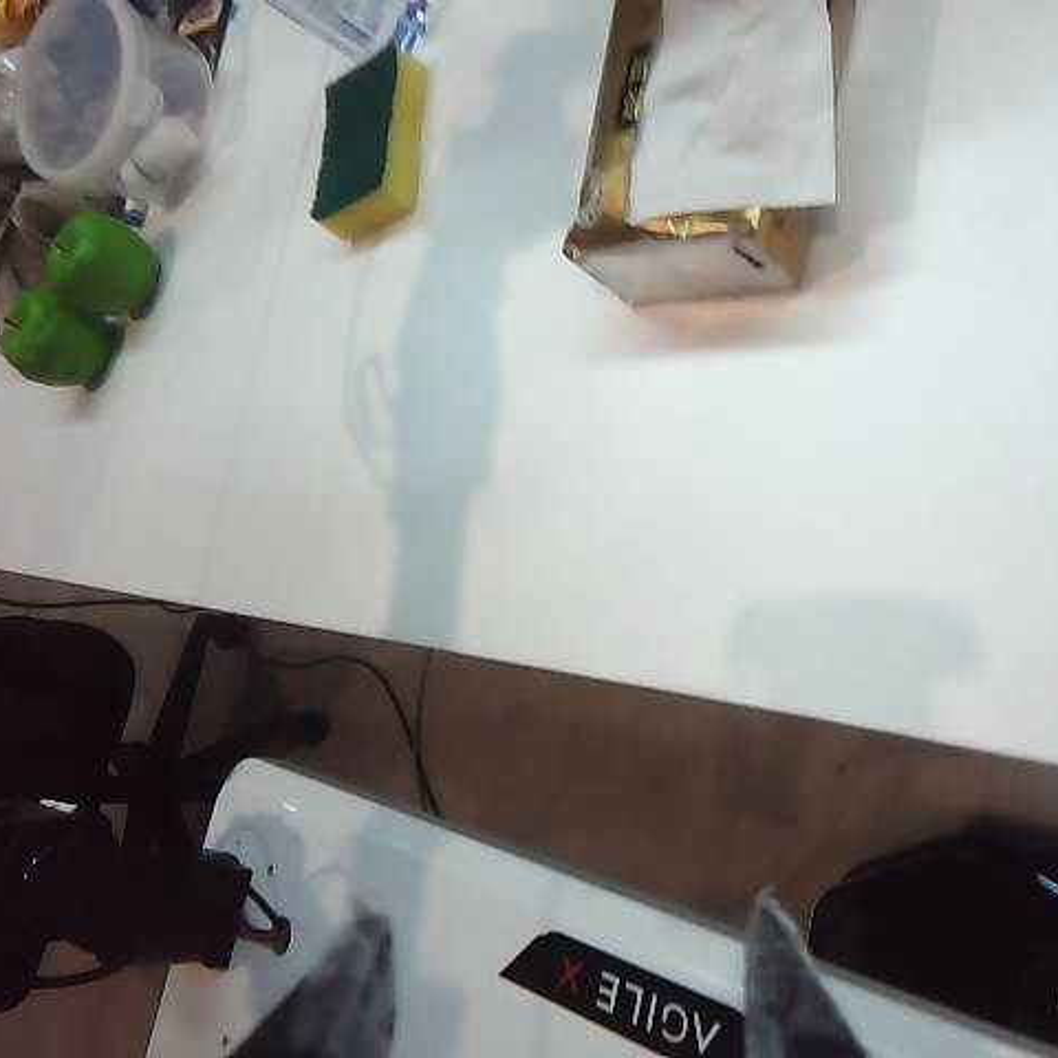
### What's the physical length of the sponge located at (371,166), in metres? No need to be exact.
0.12m.

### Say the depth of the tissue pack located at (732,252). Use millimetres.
Its depth is about 407mm.

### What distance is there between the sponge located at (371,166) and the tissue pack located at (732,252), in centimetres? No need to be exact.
Somewhere around 32cm.

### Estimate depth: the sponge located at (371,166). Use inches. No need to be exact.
Maybe 24in.

